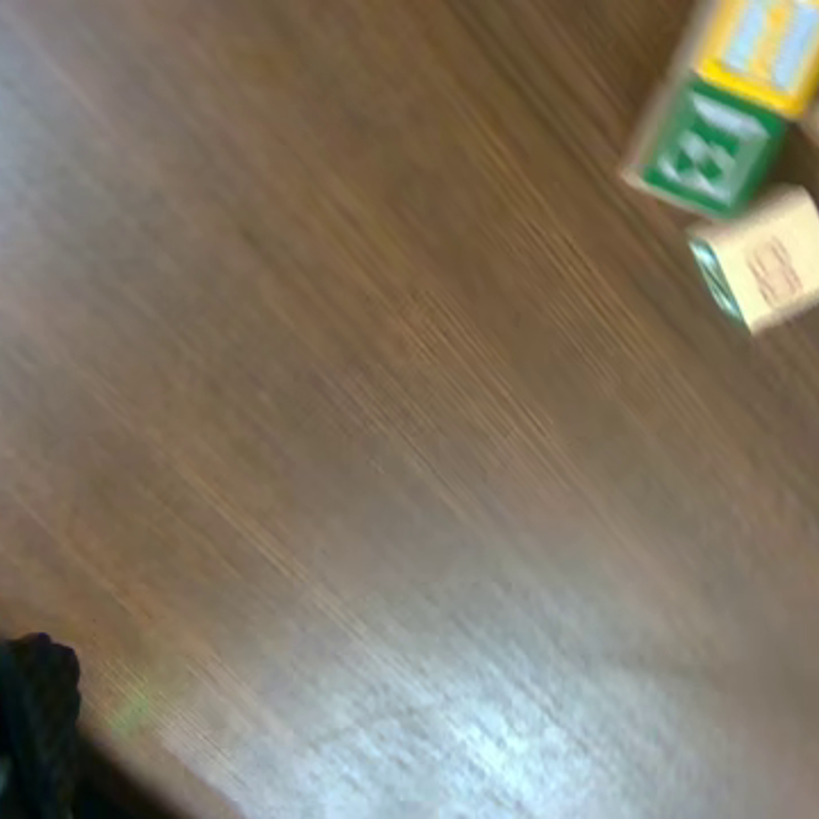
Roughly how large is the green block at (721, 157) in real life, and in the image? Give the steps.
Real size ≈ 3.3 cm
Opposite edges: (658, 126), (762, 178)
Size in pixels = √((762 - 658)² + (178 - 126)²) = 116 px
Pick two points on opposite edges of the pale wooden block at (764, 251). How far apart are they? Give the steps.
Real size ≈ 3.3 cm
Opposite edges: (747, 212), (791, 315)
Size in pixels = √((791 - 747)² + (315 - 212)²) = 112 px
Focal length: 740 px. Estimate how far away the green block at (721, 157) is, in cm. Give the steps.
Distance = focal length · real size / size in pixels = 740 · 3.3 / 116 = 21.1 cm
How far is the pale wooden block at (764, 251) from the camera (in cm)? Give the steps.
Distance = focal length · real size / size in pixels = 740 · 3.3 / 112 = 21.8 cm
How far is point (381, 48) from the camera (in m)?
0.229
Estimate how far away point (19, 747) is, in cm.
7.7
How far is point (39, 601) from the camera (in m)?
0.305
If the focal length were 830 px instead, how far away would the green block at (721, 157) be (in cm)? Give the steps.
Distance = focal length · real size / size in pixels = 830 · 3.3 / 116 = 23.6 cm
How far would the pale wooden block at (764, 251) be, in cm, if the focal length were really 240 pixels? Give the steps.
Distance = focal length · real size / size in pixels = 240 · 3.3 / 112 = 7.1 cm
